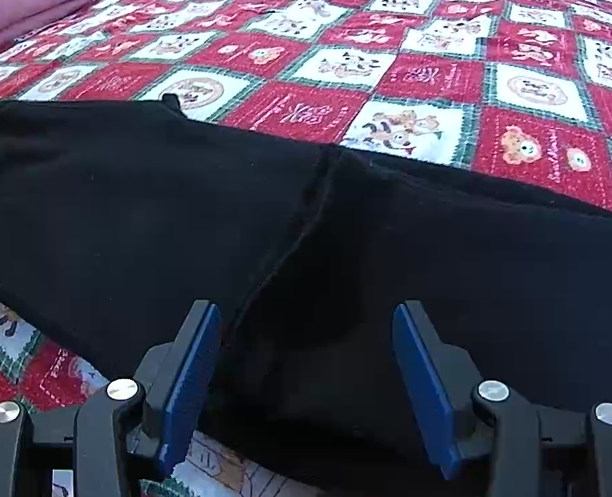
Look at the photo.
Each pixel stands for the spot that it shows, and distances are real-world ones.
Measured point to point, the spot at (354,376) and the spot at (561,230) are 0.10 m apart.
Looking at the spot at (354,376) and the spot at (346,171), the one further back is the spot at (346,171).
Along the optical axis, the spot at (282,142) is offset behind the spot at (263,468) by 0.08 m.
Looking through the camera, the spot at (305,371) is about 0.14 m away.
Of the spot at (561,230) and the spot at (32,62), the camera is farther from the spot at (32,62).
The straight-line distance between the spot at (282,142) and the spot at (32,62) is 0.45 m.
